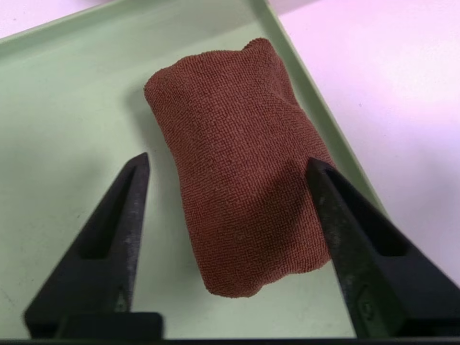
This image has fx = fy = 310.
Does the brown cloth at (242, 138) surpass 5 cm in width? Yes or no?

yes

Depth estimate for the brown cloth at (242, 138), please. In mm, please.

137 mm

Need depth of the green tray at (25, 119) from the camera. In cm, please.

19.4 cm

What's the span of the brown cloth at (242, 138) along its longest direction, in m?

0.110 m

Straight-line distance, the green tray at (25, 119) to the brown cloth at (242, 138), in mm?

144 mm

